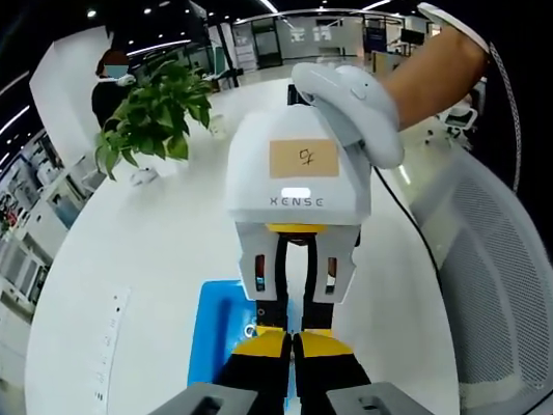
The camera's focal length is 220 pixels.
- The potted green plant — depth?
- Estimated at 41.3cm.
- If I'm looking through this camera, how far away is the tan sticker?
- Somewhere near 7.7cm.
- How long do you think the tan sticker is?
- I'd guess 2.5cm.
